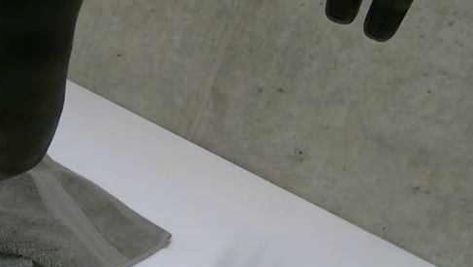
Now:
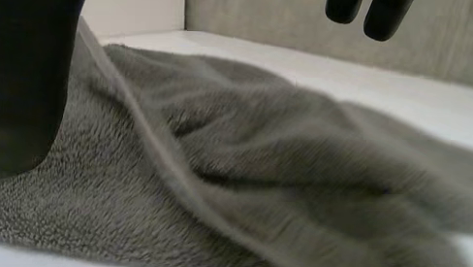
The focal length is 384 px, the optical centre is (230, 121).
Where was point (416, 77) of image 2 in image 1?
[172, 132]
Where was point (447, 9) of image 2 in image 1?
[197, 87]
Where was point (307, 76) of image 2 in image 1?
[77, 121]
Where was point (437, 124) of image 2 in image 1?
[150, 183]
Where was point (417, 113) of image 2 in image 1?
[144, 170]
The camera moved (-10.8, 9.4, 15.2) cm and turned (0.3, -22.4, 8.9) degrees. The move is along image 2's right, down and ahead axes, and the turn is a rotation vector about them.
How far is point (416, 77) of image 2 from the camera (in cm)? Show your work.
Match in image 1: (172, 132)
Lens distortion: small
Without the rotation = (172, 132) rotated by (-0.3, 22.4, -8.9) degrees = (326, 131)
Disparity in x = 326 - 416 = -90 px
Pixels from centre = 326 - 230 = 96 px
Depth = (focal length * move right - pixels from centre * move ahead) / disparity = (384 * (-10.8) - 96 * 15.2) / (-90) = (-4147.2 - 1459.2) / (-90) = -5606.4 / (-90) = 62.3 cm
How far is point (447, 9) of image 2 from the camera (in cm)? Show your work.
Match in image 1: (197, 87)
Lens distortion: small
Without the rotation = (197, 87) rotated by (-0.3, 22.4, -8.9) degrees = (345, 81)
Disparity in x = 345 - 447 = -102 px
Pixels from centre = 345 - 230 = 115 px
Depth = (focal length * move right - pixels from centre * move ahead) / disparity = (384 * (-10.8) - 115 * 15.2) / (-102) = (-4147.2 - 1748) / (-102) = -5895.2 / (-102) = 57.8 cm
